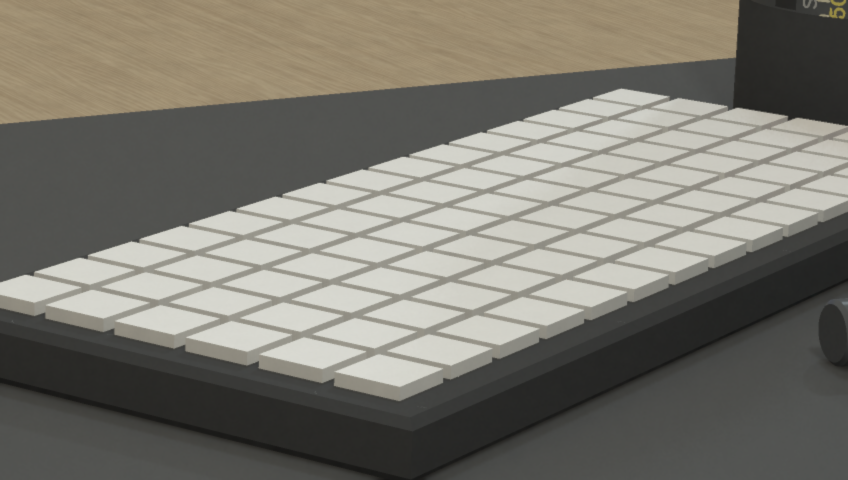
Which one is more distant from the lens: the spot at [609, 235] or the spot at [240, 168]?
It would be the spot at [240, 168].

If I'm looking through this camera, how far away is the keyboard at [448, 284] (centimetres)?
Approximately 72.6 cm.

I want the one farther from the camera, the spot at [534, 137] or the spot at [20, 14].
The spot at [20, 14] is further away.

Could you check if the spot at [779, 76] is closer to the camera than 200 cm?
Yes.

Can you measure the spot at [534, 137] to the keyboard at [448, 284] (centimetres)?
They're about 15.3 cm apart.

Estimate the true distance between the spot at [240, 168] and the spot at [779, 76]. [centimetres]
Around 16.5 cm.

The spot at [305, 436] is less than 30 cm from camera, true?
No.

